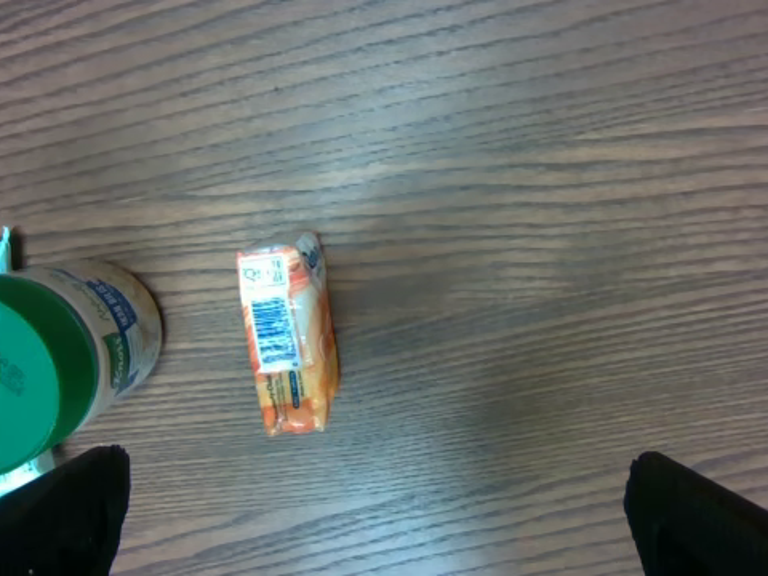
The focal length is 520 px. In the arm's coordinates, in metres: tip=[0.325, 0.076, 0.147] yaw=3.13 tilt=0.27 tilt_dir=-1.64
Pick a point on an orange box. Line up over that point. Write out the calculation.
Orange box: pixel (280, 266)
Spot straight below the gripper: (377, 308)
Offset right in the picture ≈ -0.036 m
Offset up in the picture ≈ 0.027 m
Picture right, in the arm's axes = (cos(yaw), sin(yaw)) = (cos(3.13), sin(3.13)) = (-1.000, 0.012)
Picture up, in the arm's axes = (-sin(yaw), cos(yaw)) = (-0.012, -1.000)
Move = offset right × picture right + offset up × picture up = -0.036 × (-1.000, 0.012) + 0.027 × (-0.012, -1.000) = (0.036, -0.027) m
New position = tip + move = (0.325, 0.076) + (0.036, -0.027) = (0.361, 0.049) m
Distance to move = √(0.036² + (-0.027)²) = 0.045 m
Lined up to begin with (within 0.02 m)? 0.045 ≥ 0.02, so no
